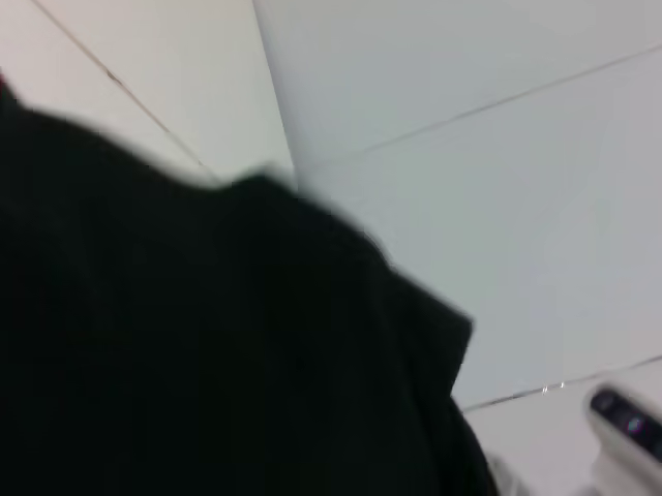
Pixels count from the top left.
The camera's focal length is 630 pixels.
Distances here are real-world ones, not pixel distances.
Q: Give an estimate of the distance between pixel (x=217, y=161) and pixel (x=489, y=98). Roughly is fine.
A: 403 mm
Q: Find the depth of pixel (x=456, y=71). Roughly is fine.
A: 794 mm
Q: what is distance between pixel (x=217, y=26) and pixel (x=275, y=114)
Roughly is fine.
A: 175 mm
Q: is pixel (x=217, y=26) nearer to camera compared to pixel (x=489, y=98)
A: yes
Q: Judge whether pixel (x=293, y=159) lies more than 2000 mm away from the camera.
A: no
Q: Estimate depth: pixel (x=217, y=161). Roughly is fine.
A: 523 mm
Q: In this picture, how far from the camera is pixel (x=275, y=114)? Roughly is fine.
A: 825 mm
